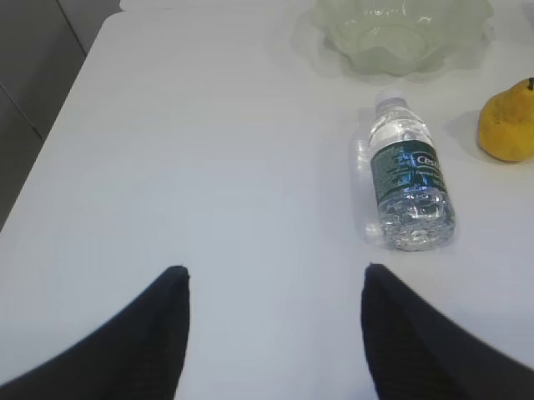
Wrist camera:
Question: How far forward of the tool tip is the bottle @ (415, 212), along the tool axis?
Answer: approximately 19.7 centimeters

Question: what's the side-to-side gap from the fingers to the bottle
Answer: right: 11.4 centimeters

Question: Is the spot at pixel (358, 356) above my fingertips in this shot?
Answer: no

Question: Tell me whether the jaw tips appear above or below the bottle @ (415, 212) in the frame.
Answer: below

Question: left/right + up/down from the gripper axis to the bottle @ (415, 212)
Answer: right: 11.4 centimeters and down: 6.3 centimeters

